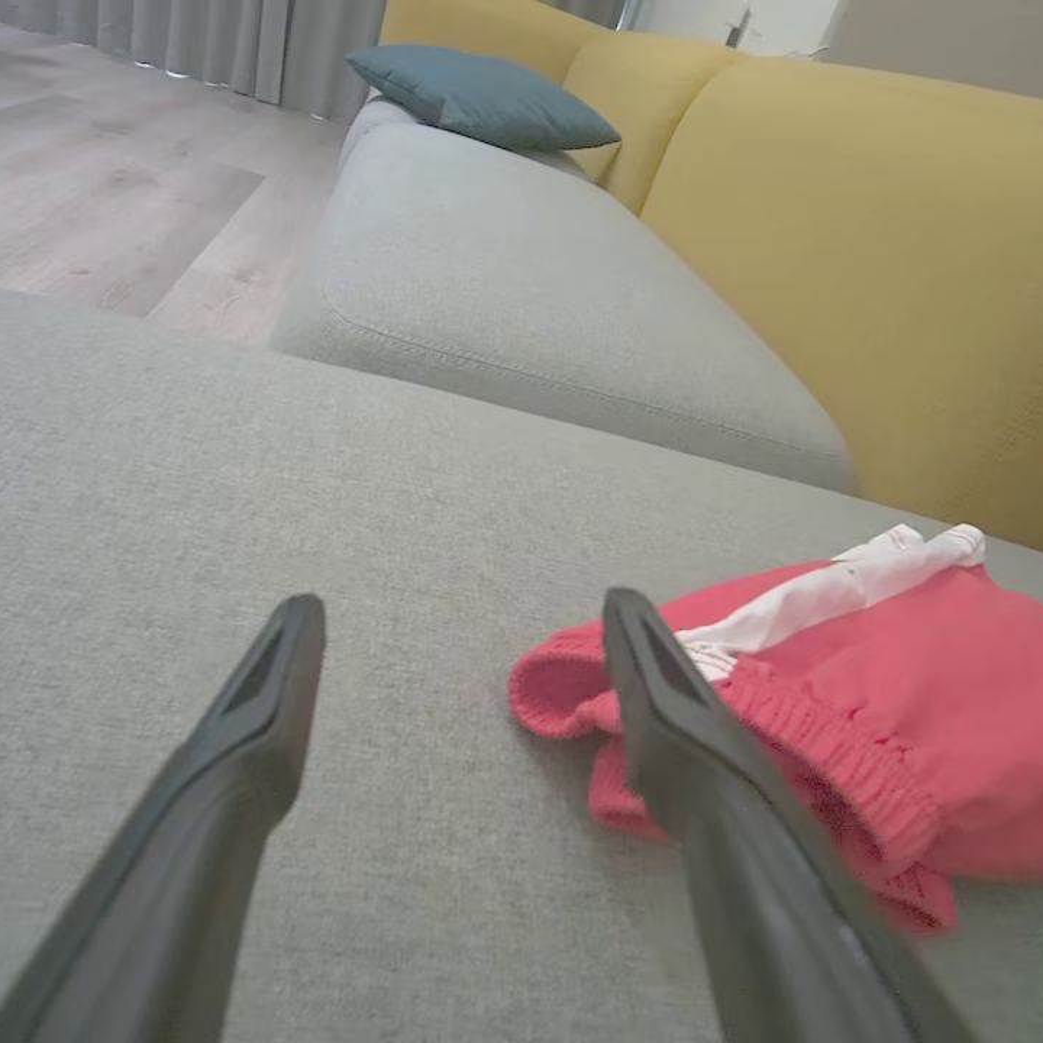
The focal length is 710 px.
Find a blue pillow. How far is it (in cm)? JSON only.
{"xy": [481, 100], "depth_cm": 145.0}
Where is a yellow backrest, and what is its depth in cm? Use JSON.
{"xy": [981, 290], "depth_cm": 63.6}
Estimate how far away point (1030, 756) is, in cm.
17.6
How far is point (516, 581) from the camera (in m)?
0.275
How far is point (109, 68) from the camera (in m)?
2.775
